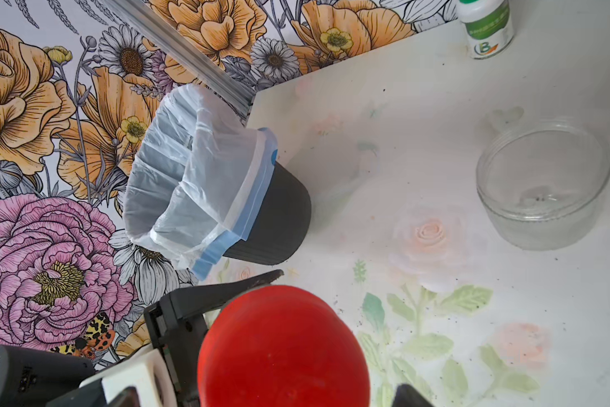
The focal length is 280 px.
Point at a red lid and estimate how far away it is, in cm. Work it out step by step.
Position in the image: (282, 369)
Edge pixels: (198, 380), (368, 380)
Apparent span = 368 - 198 = 170 px
True span ≈ 6.2 cm
Distance from the camera = focal length * true span / apparent span = 280 * 6.2 / 170 = 10.2 cm
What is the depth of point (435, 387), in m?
0.34
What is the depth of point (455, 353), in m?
0.34
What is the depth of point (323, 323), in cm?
10.5
